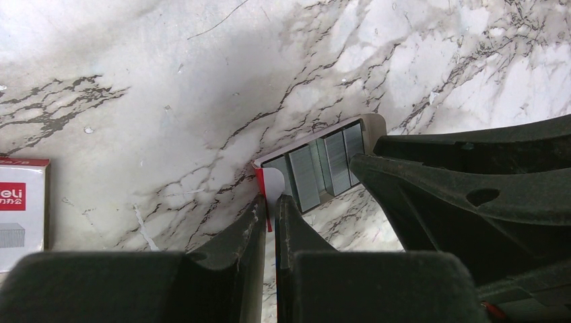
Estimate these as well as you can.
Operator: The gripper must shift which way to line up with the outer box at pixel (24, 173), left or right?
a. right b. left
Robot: b
